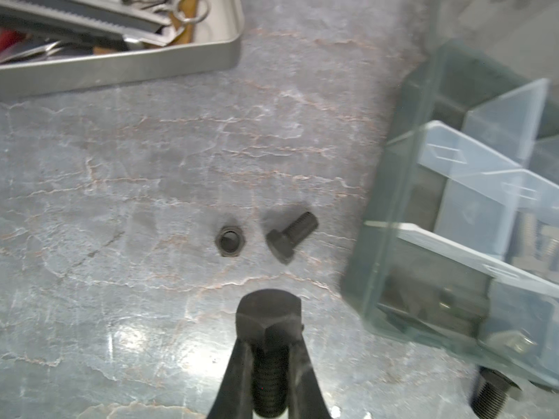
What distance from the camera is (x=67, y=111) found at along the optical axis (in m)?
0.157

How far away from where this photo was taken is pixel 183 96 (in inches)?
6.83

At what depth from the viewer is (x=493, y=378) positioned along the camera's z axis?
0.215m

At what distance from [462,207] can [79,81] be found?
296 mm

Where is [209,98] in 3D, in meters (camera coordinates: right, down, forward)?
(-0.054, -0.080, 0.177)

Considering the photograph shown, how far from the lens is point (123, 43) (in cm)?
14.8

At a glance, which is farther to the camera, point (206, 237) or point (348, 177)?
point (348, 177)

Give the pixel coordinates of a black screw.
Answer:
[268, 318]

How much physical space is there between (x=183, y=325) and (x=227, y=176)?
4.33 inches

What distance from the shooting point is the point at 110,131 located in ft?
0.533

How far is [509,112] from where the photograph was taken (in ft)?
0.604

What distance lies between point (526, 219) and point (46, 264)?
1.263 ft

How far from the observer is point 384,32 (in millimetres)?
210

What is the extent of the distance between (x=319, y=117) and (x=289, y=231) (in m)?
0.093

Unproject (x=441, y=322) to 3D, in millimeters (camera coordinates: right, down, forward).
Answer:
(146, 95, 219)

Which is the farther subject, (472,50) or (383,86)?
(383,86)

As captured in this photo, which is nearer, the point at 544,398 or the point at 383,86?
the point at 383,86

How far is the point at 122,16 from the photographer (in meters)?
0.148
